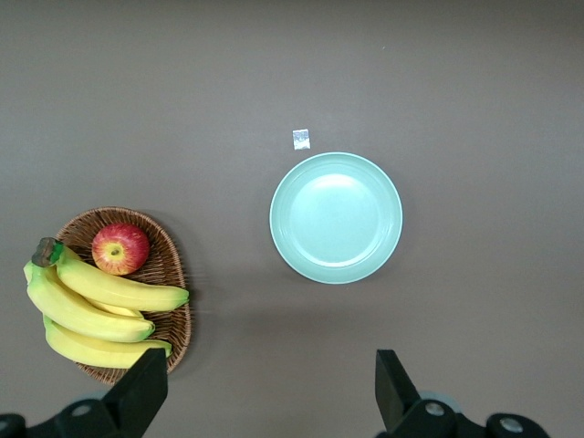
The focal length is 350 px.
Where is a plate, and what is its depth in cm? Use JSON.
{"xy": [335, 210], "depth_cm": 54.2}
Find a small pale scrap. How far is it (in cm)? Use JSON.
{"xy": [301, 136], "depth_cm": 54.2}
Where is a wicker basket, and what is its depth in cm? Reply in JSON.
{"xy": [161, 269], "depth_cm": 54.7}
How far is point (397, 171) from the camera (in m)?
0.544
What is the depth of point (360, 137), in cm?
54.1
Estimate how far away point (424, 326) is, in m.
0.562
